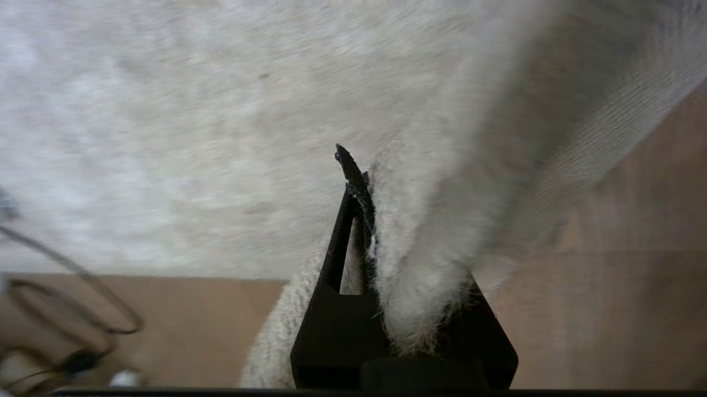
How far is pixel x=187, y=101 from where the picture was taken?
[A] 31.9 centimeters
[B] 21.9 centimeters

A

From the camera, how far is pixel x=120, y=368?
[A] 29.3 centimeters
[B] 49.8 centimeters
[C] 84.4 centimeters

C

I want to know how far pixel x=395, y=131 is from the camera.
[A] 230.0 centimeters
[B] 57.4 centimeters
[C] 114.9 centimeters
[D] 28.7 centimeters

D

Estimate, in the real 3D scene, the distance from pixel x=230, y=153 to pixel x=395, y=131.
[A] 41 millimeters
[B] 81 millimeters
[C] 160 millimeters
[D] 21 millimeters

C

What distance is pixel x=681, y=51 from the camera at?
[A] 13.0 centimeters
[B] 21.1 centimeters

B

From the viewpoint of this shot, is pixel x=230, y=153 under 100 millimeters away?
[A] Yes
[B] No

B

